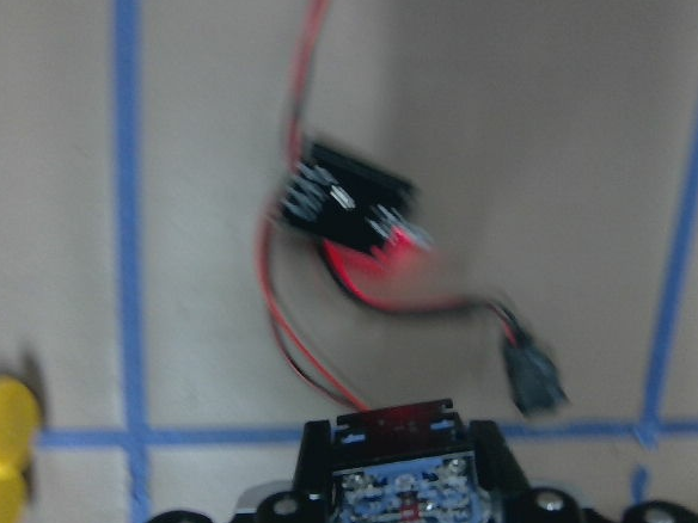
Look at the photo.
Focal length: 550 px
Operator: Give me the depth of the spot at x=218, y=233.
Robot: The camera is separated from the spot at x=218, y=233 by 23.1 centimeters.
Operator: The spot at x=104, y=125 — depth?
Robot: The spot at x=104, y=125 is at a depth of 21.8 centimeters.
Operator: What's the z-distance of the spot at x=234, y=463 from the camera?
Robot: The camera sees the spot at x=234, y=463 at a depth of 25.6 centimeters.
Operator: At what distance from the camera does the spot at x=472, y=262 appear?
Robot: By my estimate, the spot at x=472, y=262 is 24.1 centimeters from the camera.
Operator: How far off is the spot at x=95, y=213 from whoever took this picture?
Robot: In camera coordinates, the spot at x=95, y=213 has a depth of 22.5 centimeters.
Operator: What's the camera depth reading for the spot at x=549, y=245?
Robot: The photo places the spot at x=549, y=245 at a depth of 24.2 centimeters.
